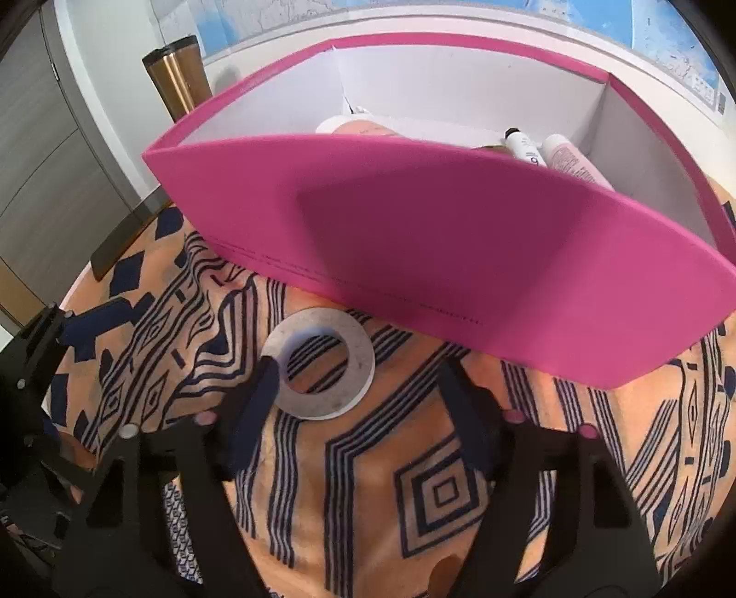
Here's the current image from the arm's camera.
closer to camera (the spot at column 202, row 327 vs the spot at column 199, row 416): The spot at column 199, row 416.
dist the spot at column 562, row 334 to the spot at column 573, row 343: 0.4 inches.
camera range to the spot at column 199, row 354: 6.1 inches.
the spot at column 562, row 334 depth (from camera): 3.4 inches.
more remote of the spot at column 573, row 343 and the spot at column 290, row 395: The spot at column 290, row 395.
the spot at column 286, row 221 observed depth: 4.4 inches.
